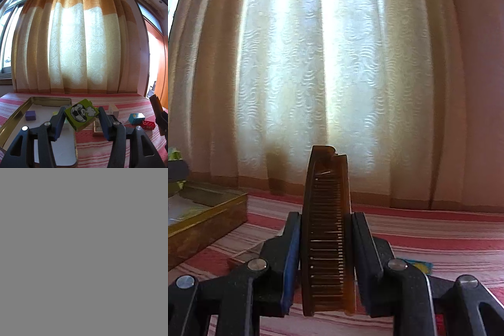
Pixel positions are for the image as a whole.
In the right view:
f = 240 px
Width of the brown comb at [327, 232] please. Use cm. Round it.
2 cm
Is the curtain at [341, 64] or is the brown comb at [327, 232] the farther one from the camera?
The curtain
